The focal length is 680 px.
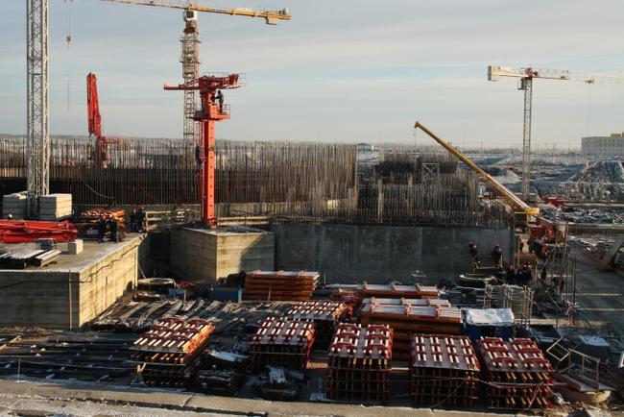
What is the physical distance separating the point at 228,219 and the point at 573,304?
635 inches

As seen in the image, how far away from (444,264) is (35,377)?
1816cm

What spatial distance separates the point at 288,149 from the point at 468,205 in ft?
30.8

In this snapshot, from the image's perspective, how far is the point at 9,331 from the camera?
1961cm

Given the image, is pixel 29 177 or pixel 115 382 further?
pixel 29 177

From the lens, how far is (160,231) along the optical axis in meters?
30.4

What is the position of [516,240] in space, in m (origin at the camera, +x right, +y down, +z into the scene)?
(9.21, 1.45, 30.52)

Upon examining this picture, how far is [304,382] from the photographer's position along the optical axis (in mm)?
15570

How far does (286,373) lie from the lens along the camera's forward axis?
15586mm

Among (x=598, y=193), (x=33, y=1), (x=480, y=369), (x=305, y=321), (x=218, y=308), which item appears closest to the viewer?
(x=480, y=369)

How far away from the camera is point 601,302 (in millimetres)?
25172

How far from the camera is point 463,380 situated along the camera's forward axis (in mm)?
14195

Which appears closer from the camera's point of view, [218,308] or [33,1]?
[218,308]

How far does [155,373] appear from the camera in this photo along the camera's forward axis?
15125mm

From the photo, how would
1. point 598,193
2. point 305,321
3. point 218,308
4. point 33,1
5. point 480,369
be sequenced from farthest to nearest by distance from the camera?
1. point 598,193
2. point 33,1
3. point 218,308
4. point 305,321
5. point 480,369

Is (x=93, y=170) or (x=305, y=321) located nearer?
(x=305, y=321)

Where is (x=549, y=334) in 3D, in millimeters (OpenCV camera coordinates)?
(6474, 3440, 18500)

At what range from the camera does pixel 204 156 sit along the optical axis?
3023 centimetres

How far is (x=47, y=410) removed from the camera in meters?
13.1

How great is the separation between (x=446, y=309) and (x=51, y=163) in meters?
22.0

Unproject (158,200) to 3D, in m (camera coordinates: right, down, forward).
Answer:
(-7.42, -0.40, 32.91)

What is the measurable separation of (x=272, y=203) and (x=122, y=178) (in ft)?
23.9

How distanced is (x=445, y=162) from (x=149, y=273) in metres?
21.4
